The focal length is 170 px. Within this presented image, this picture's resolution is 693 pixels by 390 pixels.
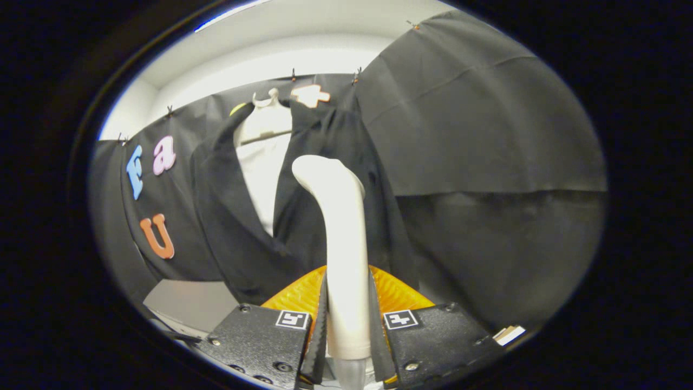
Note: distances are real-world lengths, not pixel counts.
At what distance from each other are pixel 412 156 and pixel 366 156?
0.967 feet

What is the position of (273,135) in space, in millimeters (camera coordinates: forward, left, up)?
(297, 152, 140)

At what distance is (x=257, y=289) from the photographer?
259 millimetres

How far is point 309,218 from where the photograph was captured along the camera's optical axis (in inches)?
11.40

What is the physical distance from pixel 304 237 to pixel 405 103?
0.584 metres

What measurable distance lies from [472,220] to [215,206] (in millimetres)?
598

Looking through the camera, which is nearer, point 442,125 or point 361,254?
point 361,254

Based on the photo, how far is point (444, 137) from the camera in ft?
1.353

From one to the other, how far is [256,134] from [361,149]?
0.215 meters

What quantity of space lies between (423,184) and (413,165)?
8.6cm

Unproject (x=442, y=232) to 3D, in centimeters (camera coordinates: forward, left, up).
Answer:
(50.5, -29.6, -13.0)

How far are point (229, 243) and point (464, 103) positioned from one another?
64.0 cm

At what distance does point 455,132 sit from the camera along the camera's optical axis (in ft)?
1.223

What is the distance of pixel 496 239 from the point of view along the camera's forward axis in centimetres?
31.9

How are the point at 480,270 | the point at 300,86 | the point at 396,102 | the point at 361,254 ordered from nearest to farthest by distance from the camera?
the point at 361,254, the point at 480,270, the point at 396,102, the point at 300,86

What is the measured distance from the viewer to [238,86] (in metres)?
0.603

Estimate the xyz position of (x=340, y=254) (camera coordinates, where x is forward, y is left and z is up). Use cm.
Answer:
(11.6, 0.8, -4.5)

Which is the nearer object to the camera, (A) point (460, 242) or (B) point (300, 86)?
(A) point (460, 242)

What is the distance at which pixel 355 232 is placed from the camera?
0.409 feet

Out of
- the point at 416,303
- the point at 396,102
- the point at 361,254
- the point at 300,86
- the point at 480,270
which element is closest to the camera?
the point at 416,303

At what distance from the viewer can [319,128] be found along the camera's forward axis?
12.11 inches

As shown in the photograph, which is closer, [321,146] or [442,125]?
[321,146]

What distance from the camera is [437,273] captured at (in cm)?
59.0
